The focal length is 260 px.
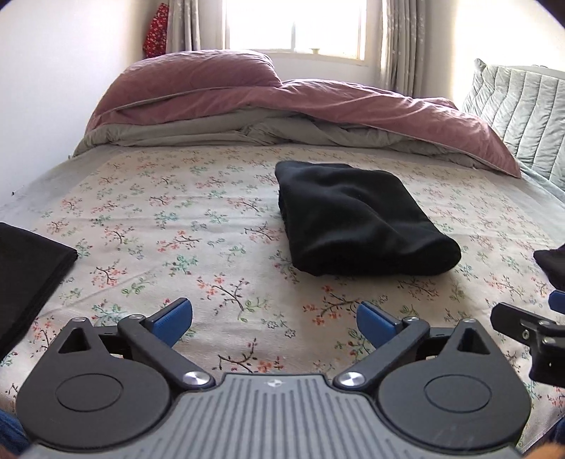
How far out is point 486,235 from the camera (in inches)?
14.85

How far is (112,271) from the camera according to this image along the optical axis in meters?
0.283

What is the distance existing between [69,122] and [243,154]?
4.401ft

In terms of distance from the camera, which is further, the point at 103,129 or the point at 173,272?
the point at 103,129

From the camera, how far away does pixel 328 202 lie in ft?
0.968

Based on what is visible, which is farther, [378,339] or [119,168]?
[119,168]

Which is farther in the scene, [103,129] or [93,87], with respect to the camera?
[93,87]

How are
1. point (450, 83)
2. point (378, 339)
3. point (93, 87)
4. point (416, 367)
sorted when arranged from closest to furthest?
1. point (416, 367)
2. point (378, 339)
3. point (93, 87)
4. point (450, 83)

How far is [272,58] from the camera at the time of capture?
210.1cm

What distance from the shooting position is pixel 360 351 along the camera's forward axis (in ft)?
0.692

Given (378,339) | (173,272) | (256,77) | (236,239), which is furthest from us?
(256,77)

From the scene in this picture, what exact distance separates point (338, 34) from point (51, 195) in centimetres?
263.4

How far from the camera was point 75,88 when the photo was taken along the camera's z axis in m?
1.072

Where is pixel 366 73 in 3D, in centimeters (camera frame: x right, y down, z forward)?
(87.8, -159.9, 204.9)

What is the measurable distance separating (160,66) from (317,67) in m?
1.920

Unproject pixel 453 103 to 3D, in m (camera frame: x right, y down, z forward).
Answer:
(1.027, -0.786, 1.107)

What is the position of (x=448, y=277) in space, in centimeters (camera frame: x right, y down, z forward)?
(22.8, 4.8, 28.9)

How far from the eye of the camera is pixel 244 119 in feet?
2.367

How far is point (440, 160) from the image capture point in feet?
2.502

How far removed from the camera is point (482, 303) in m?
0.247

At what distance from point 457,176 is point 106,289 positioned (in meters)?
0.876

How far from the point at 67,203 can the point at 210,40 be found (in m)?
2.370

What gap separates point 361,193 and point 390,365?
0.320 metres
